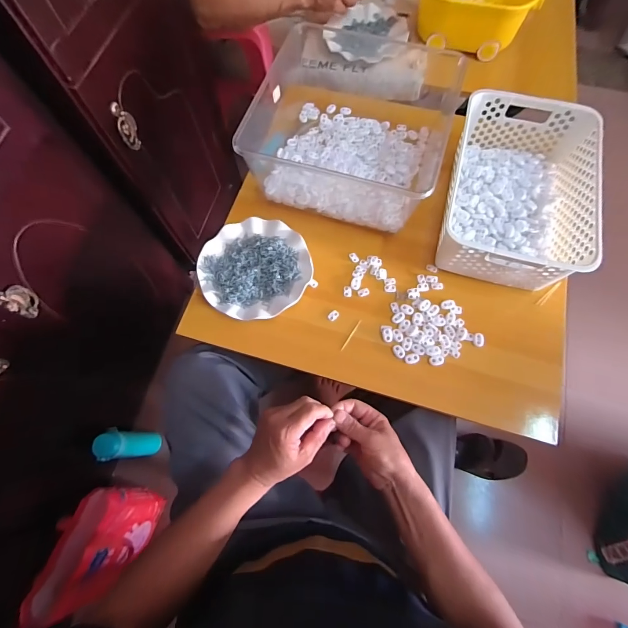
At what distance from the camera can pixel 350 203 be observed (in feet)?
1.93

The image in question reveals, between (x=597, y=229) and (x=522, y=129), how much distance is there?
0.805ft

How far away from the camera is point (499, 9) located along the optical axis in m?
0.69

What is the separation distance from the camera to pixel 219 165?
3.297ft

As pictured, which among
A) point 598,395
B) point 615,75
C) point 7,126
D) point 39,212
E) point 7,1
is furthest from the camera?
point 615,75

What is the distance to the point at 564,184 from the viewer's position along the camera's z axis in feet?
1.88

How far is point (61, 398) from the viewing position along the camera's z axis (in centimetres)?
67.9

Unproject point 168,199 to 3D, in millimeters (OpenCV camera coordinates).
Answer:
(-337, -264, 786)

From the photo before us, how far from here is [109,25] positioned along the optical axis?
53.2 centimetres

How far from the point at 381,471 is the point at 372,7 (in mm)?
969

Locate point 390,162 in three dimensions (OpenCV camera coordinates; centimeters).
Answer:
(14.4, -28.4, 63.7)

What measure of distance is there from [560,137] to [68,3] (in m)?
0.78

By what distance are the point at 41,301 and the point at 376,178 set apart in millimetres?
631

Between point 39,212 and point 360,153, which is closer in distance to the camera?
point 39,212

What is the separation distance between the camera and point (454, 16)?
0.71 meters

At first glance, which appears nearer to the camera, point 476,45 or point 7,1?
point 7,1

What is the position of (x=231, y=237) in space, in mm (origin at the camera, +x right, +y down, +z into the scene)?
(-144, -133, 593)

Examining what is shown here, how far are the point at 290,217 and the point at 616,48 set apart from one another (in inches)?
71.30

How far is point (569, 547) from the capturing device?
895 millimetres

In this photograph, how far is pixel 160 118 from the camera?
694mm

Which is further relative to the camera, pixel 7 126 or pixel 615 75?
pixel 615 75

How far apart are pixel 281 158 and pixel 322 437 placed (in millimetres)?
489

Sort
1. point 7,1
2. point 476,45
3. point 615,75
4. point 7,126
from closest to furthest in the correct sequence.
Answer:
point 7,1 < point 7,126 < point 476,45 < point 615,75
